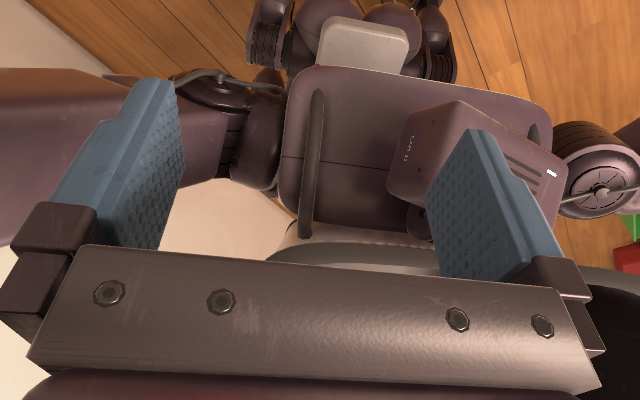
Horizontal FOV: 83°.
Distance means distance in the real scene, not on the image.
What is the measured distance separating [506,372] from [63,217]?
8.8 cm

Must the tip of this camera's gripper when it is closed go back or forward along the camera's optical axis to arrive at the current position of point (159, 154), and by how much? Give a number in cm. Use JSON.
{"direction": "back", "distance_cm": 2.6}

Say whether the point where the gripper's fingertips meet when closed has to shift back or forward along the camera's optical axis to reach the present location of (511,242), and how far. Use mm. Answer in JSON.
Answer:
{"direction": "back", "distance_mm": 36}

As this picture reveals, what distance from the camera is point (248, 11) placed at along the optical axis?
1272 millimetres

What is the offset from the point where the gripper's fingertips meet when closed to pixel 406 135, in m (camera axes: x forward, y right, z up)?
(0.180, 0.075, 0.037)

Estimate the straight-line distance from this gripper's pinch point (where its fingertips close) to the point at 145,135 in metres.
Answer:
0.058

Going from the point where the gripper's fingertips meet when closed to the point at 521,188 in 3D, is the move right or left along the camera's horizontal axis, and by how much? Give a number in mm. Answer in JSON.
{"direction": "right", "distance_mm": 60}

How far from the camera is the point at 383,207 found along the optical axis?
39.0cm

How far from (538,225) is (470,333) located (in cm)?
4.7

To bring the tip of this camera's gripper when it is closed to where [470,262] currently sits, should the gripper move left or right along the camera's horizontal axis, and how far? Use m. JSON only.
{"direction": "right", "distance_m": 0.046}

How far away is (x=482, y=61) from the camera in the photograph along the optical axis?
142.0 cm

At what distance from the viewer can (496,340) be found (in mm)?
67

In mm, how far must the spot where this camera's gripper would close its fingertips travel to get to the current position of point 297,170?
247

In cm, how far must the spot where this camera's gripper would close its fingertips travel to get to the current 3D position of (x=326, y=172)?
25.0

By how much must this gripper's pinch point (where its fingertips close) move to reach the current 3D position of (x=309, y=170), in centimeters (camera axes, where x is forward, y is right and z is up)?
(23.0, -1.0, 1.1)

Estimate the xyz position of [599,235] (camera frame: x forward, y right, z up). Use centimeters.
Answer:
(234.9, 181.3, -23.0)

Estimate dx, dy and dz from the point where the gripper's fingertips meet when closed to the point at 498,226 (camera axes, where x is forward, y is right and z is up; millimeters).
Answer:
(-30, 50, -26)

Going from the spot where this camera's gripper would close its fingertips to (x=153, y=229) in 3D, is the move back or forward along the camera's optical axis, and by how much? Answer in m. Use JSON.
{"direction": "back", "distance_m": 0.026}

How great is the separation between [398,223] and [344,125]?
0.120m

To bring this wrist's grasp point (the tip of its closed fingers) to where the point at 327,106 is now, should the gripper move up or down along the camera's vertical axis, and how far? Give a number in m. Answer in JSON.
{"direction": "up", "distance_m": 0.079}
